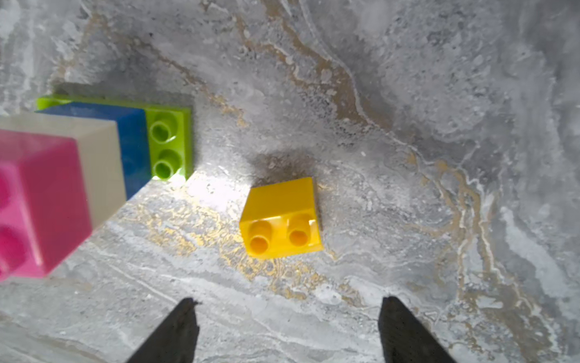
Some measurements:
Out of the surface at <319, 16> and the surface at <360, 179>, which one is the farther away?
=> The surface at <360, 179>
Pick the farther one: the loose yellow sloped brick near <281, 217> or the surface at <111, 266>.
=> The surface at <111, 266>
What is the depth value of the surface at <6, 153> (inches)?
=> Approx. 2.7 inches
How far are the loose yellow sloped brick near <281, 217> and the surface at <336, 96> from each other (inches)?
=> Approx. 2.1 inches
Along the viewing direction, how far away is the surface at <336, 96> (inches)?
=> Approx. 4.7 inches
